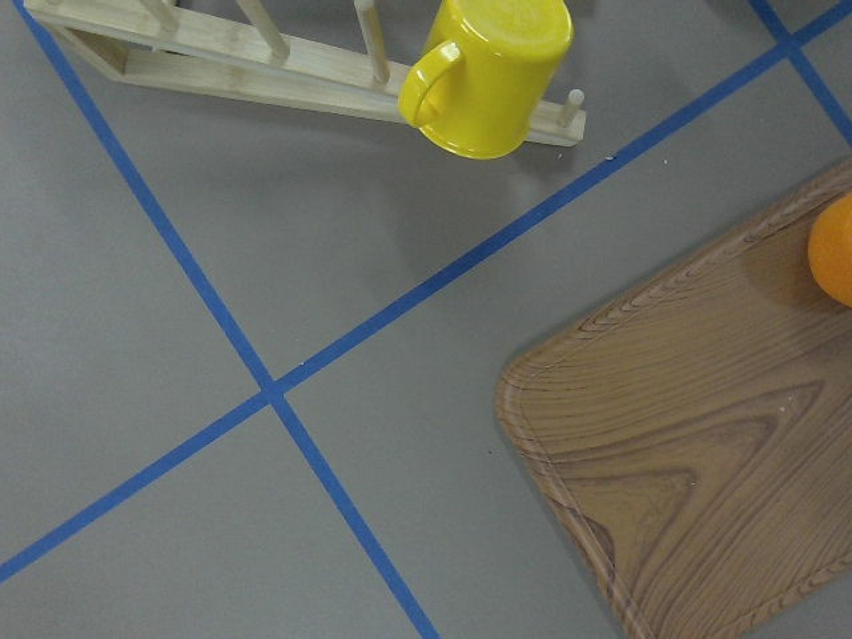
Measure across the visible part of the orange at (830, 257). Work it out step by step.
Real size: about 5.2 cm
Endpoints: (830, 205), (830, 294)
Size in the image = 294 - 205 = 89 px
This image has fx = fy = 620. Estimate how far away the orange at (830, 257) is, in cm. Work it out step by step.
Distance = focal length * real size / size in the image = 620 * 5.2 / 89 = 36.2 cm
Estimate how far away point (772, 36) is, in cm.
39.8
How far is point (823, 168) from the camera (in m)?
0.396
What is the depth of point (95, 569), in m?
0.405
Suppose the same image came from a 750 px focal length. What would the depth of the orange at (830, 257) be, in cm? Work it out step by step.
Distance = focal length * real size / size in the image = 750 * 5.2 / 89 = 43.8 cm
